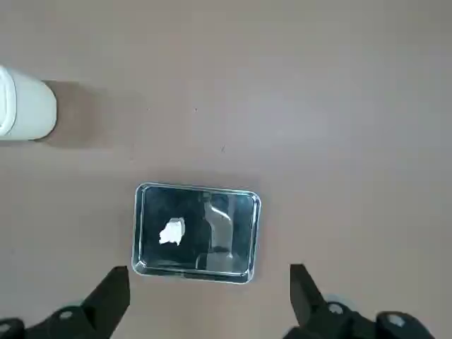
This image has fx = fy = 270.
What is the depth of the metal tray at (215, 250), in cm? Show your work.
True size ≈ 26.6 cm
Opposite edges: (134, 227), (256, 238)
Size in the image = √((256 − 134)² + (238 − 227)²) = 122 px
Distance from the camera = focal length × true size / size in the image = 270 × 26.6 / 122 = 58.9 cm
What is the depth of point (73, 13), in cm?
56.6
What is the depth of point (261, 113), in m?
0.574
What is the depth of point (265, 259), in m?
0.599
